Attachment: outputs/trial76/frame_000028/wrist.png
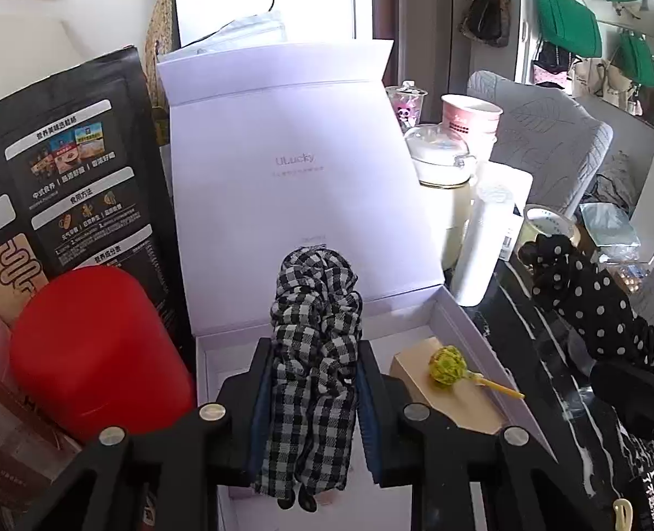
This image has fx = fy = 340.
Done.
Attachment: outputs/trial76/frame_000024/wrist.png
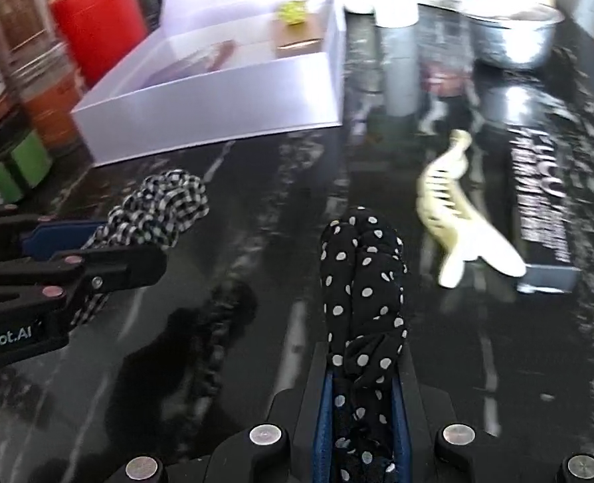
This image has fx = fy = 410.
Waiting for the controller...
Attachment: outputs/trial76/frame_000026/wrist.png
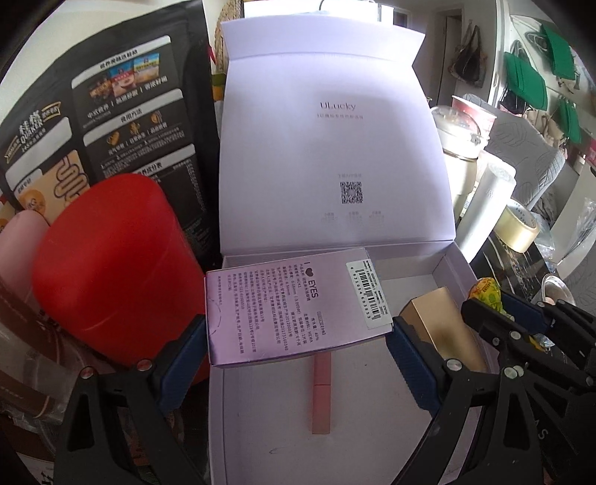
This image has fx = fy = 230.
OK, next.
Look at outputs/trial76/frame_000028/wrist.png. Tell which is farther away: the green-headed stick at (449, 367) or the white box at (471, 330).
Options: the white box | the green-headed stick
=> the white box
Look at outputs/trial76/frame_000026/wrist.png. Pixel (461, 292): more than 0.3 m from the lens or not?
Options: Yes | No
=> No
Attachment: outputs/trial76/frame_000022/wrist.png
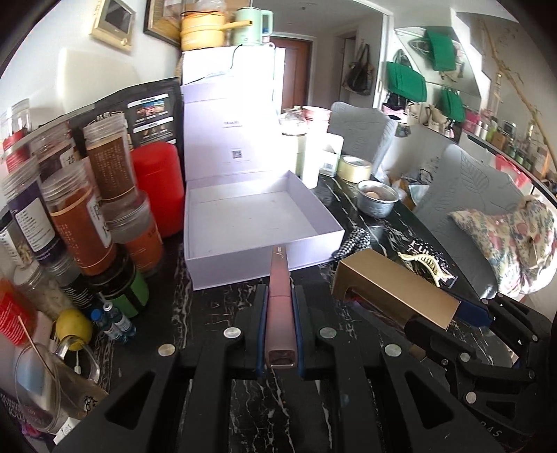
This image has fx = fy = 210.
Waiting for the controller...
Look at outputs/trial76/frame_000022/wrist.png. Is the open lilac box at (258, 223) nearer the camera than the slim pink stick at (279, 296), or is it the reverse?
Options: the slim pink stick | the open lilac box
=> the slim pink stick
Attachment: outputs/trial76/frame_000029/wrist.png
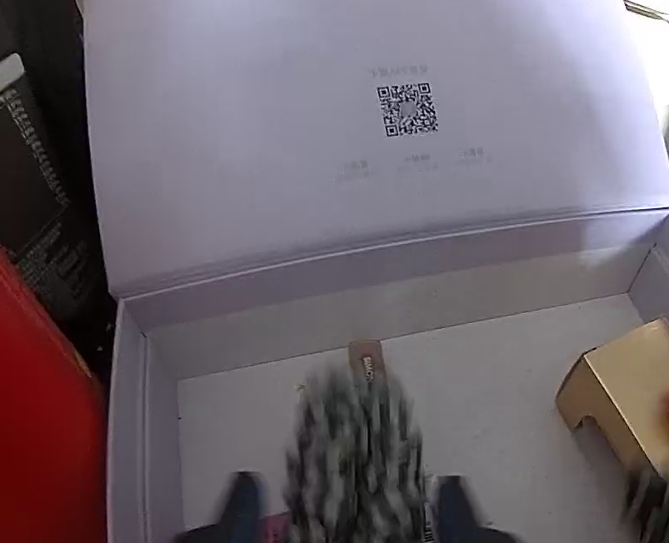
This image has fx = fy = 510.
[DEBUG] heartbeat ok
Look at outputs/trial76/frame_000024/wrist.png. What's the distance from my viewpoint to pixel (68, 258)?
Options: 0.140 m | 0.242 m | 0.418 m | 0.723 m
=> 0.140 m
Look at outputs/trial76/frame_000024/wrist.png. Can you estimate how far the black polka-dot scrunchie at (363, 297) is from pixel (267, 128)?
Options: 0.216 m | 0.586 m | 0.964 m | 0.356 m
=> 0.216 m
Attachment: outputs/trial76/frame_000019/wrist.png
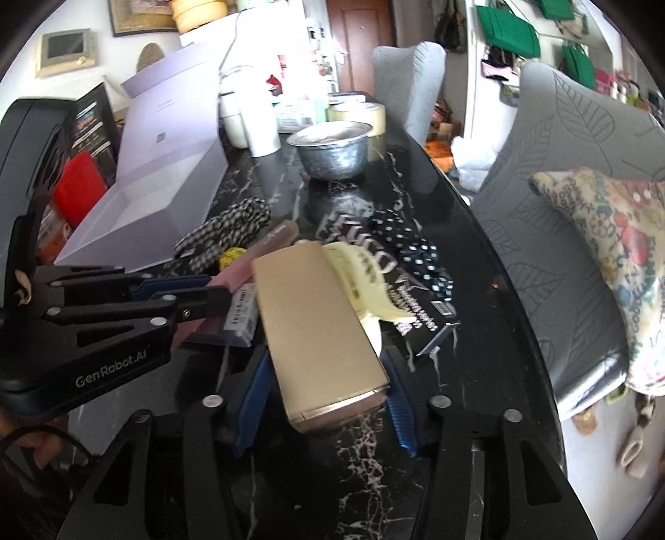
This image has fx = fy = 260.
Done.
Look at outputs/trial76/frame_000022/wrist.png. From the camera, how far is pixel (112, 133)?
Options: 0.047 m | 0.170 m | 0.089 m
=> 0.170 m
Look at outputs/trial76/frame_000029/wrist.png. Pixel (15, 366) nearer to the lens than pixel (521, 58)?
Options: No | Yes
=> Yes
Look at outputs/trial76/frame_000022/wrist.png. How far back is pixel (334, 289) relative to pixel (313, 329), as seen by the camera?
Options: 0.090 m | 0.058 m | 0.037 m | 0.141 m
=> 0.090 m
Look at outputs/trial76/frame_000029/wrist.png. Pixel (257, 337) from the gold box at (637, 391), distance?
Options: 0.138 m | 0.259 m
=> 0.138 m
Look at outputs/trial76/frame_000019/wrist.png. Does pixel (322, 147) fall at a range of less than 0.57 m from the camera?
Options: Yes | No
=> Yes
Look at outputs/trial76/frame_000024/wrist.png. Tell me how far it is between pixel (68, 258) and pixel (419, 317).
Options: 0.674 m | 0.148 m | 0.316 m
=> 0.148 m
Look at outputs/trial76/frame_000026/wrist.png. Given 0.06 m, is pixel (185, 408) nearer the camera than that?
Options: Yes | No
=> No
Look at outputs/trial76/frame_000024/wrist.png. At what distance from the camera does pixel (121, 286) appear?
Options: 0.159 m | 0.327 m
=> 0.159 m
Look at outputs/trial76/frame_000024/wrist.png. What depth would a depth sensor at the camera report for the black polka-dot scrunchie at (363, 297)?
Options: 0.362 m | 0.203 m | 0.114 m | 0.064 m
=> 0.114 m
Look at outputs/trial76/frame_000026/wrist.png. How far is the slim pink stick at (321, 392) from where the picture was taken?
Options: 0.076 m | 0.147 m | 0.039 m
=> 0.147 m
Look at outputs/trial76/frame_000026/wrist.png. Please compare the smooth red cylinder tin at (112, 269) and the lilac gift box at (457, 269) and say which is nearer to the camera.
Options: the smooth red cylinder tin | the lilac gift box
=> the smooth red cylinder tin
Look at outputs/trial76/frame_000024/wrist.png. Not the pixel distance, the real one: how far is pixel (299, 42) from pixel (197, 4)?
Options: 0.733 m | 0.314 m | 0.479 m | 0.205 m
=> 0.205 m
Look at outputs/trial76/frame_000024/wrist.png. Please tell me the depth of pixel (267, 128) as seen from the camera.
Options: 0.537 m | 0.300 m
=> 0.300 m
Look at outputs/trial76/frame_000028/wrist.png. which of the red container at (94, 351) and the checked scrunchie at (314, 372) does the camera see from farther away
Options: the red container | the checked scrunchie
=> the red container
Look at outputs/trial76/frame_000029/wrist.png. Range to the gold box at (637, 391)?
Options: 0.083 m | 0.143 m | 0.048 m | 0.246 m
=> 0.143 m
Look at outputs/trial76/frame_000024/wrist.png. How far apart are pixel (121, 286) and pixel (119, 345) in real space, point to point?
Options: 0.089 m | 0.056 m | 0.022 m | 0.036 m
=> 0.056 m
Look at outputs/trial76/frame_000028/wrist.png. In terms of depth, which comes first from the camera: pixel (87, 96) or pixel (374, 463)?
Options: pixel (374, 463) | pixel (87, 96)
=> pixel (374, 463)
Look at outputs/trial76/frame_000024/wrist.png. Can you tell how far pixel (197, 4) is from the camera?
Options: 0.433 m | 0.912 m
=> 0.433 m
